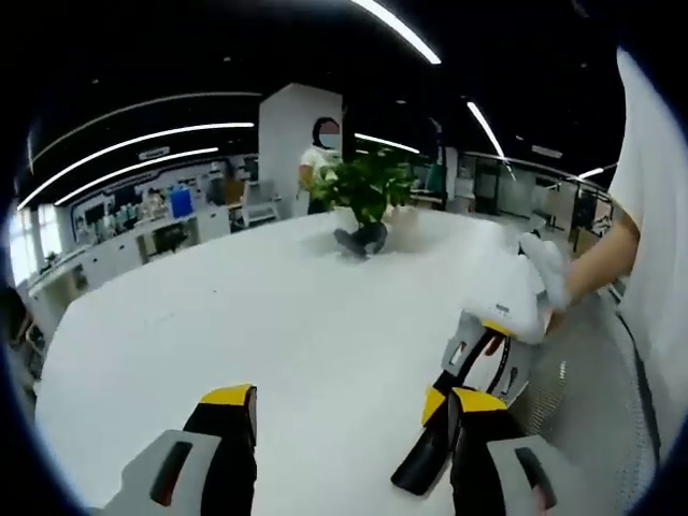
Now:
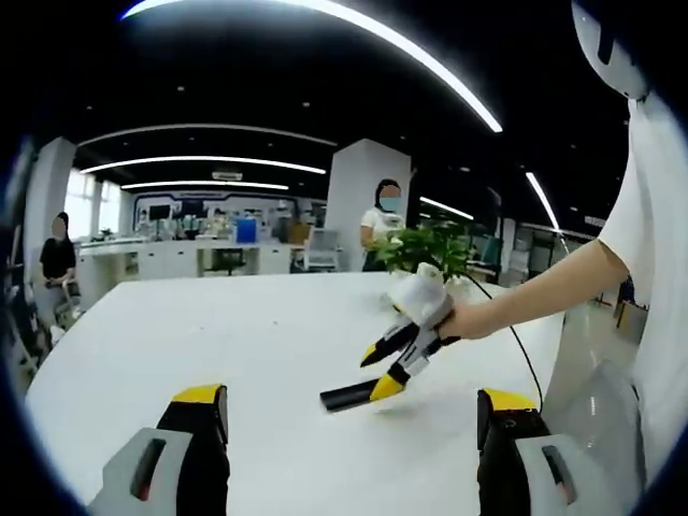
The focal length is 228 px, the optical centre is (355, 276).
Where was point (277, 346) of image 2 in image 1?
[220, 319]
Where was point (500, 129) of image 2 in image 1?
[438, 61]
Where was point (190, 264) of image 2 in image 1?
[134, 255]
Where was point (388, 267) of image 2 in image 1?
[327, 205]
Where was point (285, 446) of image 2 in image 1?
hidden
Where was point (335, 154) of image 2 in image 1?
[262, 104]
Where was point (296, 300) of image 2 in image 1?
[235, 261]
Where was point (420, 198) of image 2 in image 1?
[355, 134]
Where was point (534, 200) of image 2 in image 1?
[477, 129]
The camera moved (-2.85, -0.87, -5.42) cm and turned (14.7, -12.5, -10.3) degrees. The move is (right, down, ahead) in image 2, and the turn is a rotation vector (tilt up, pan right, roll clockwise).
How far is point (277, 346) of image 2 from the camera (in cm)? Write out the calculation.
Same point in image 1: (220, 319)
Lens distortion: too large to triangulate
Depth by eye ≈ 46.0 cm
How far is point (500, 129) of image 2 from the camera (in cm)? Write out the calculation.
Same point in image 1: (438, 61)
Lens distortion: too large to triangulate
Depth by eye ≈ 171.5 cm
